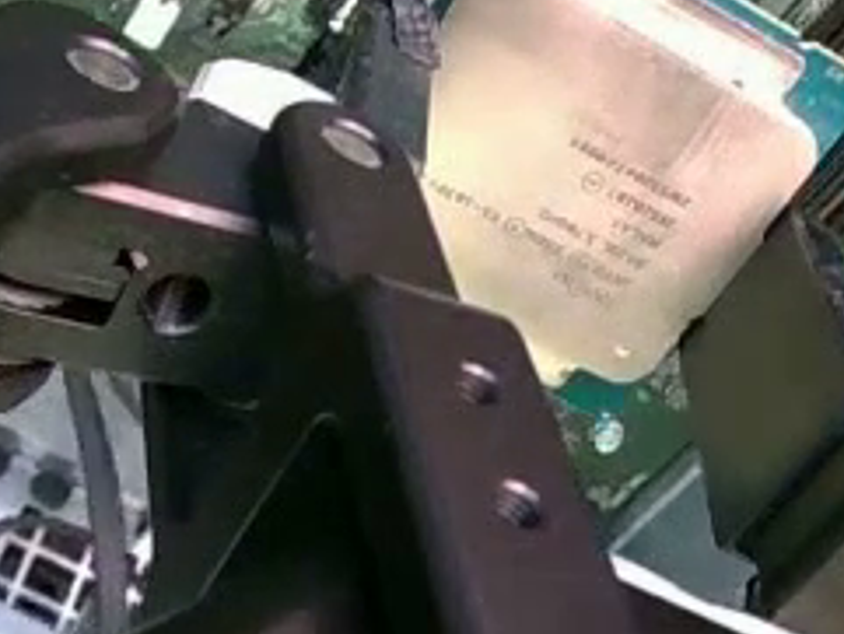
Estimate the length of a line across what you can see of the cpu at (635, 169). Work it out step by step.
Physical size ≈ 4.3 cm
Edges: (443, 28), (748, 252)
Size in the image = sqrt((748 - 443)^2 + (252 - 28)^2) = 378 px
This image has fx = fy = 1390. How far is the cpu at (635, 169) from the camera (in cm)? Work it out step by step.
Distance from the camera = focal length * physical size / size in the image = 1390 * 4.3 / 378 = 15.8 cm
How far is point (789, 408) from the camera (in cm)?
13.9
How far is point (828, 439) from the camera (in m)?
0.13
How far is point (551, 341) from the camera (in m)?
0.16
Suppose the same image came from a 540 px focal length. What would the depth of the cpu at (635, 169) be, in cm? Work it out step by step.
Distance from the camera = focal length * physical size / size in the image = 540 * 4.3 / 378 = 6.1 cm
